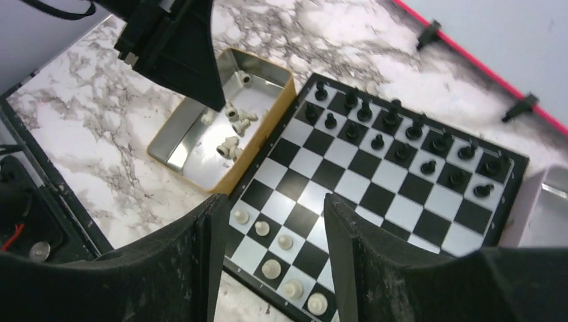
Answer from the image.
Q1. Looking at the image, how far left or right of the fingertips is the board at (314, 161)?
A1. 4.1cm to the right

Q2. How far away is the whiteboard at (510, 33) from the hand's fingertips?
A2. 36.8cm

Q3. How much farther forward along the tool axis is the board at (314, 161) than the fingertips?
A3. 15.0cm

